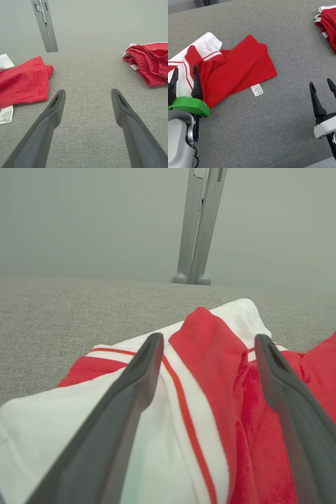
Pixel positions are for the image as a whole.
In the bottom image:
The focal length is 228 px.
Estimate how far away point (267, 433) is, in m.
0.134
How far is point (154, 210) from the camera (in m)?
0.503
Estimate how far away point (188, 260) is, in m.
0.594
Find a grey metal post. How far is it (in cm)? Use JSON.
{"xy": [203, 225], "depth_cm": 54.5}
